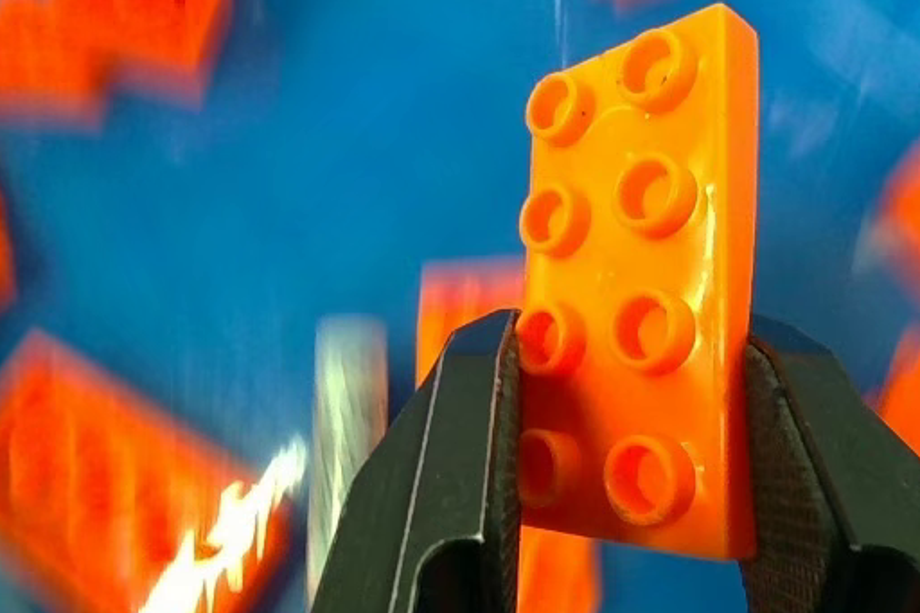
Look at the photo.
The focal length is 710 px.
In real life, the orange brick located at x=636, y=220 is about 6 centimetres long.
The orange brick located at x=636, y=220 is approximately 3 centimetres in width.
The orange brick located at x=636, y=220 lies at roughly 9 centimetres from the camera.
